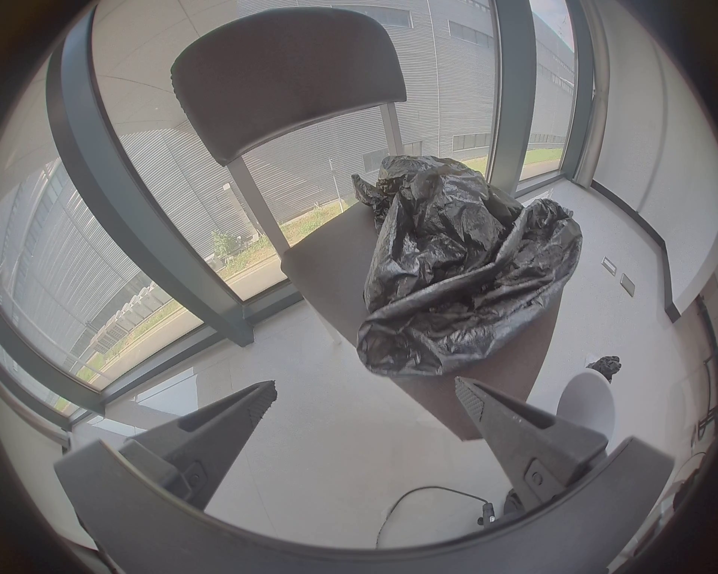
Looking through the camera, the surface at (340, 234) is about 30.3 cm away.
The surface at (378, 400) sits 51.9 cm from the camera.
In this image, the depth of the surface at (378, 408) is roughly 50.3 cm.
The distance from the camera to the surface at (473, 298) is 17.0 cm.
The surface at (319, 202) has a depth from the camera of 60.5 cm.
